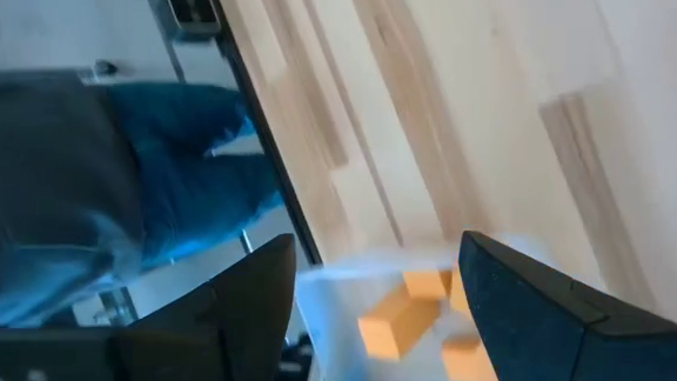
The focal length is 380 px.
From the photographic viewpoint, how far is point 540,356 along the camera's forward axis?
6.9 cm

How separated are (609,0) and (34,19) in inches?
168.42

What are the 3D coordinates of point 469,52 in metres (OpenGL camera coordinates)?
(0.082, 0.086, -0.235)

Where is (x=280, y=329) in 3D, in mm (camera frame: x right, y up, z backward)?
(-13, -32, -88)

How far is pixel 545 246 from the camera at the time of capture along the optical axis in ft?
0.77

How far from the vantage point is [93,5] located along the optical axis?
2.47 metres

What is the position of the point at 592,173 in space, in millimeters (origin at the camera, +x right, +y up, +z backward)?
(142, 10, -209)

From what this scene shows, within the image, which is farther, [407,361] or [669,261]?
[407,361]

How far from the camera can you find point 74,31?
9.105 feet

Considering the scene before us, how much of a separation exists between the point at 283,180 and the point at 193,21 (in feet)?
0.56

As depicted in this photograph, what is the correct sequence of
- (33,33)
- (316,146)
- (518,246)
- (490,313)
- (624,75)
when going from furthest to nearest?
(33,33) → (316,146) → (518,246) → (624,75) → (490,313)

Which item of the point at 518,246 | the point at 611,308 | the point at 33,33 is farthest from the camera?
the point at 33,33

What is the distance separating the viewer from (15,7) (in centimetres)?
338.4

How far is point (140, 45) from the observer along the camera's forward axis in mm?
2222

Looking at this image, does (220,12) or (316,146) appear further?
(220,12)

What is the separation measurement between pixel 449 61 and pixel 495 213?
0.10m

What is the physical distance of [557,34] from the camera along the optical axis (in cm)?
20.2

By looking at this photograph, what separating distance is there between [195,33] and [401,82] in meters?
0.21

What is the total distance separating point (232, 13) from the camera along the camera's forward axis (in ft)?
1.21

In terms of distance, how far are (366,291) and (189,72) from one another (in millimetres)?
1955

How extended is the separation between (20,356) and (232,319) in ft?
0.10

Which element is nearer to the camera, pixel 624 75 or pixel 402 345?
pixel 624 75

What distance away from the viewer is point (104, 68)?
2.47 metres
